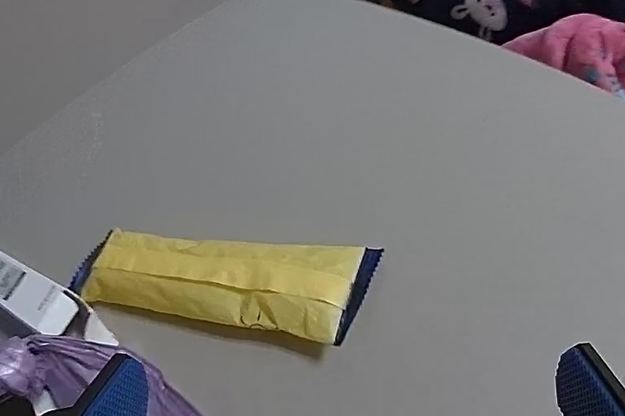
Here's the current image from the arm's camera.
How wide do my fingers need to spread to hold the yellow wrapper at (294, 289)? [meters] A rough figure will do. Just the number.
0.04

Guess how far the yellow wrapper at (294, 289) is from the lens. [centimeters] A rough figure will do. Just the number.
19

